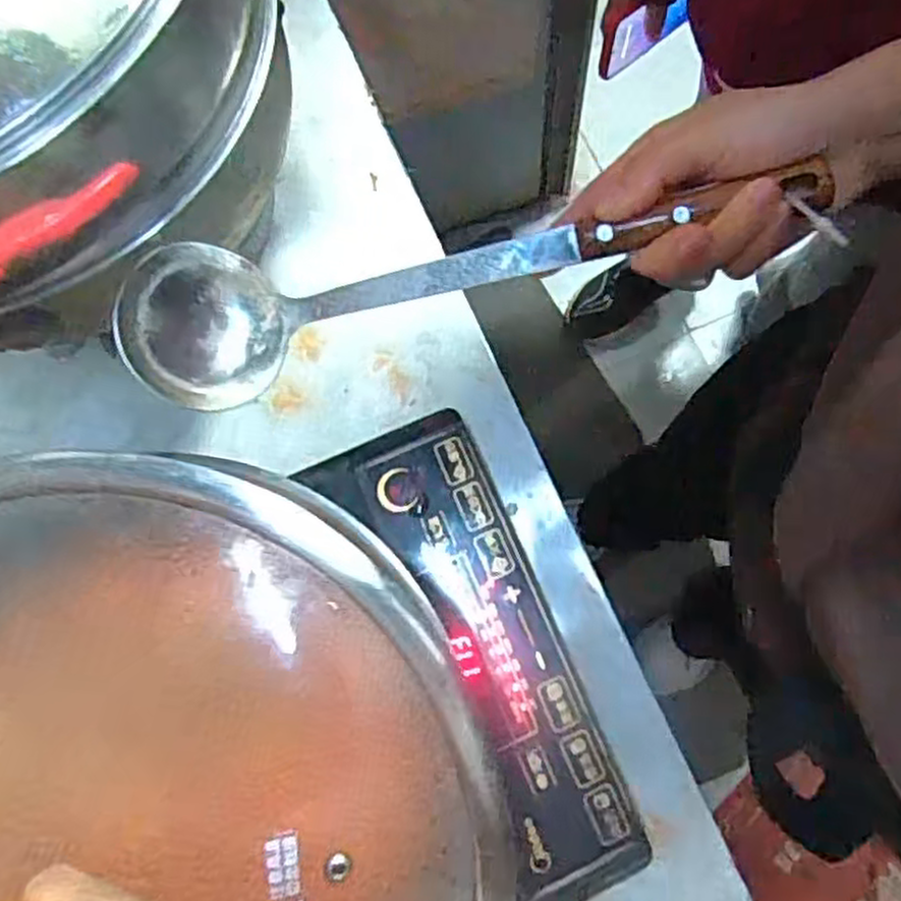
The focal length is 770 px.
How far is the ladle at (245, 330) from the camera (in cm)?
31.8
